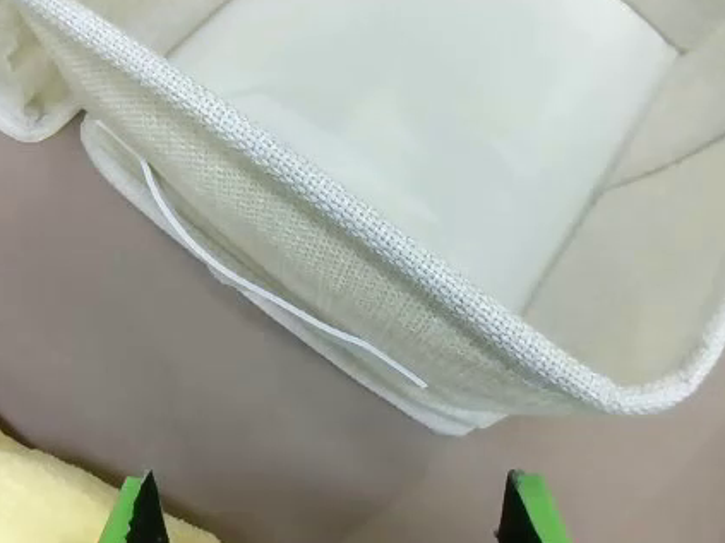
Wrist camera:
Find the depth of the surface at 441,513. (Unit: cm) About 24.7 centimetres from the camera.
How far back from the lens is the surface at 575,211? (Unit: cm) 28.9 centimetres, roughly.
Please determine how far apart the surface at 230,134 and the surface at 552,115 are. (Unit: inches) It's about 8.7 inches.
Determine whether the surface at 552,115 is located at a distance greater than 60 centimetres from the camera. No
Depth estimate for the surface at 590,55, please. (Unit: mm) Its depth is about 315 millimetres.
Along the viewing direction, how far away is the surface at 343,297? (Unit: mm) I'd say 164 millimetres.
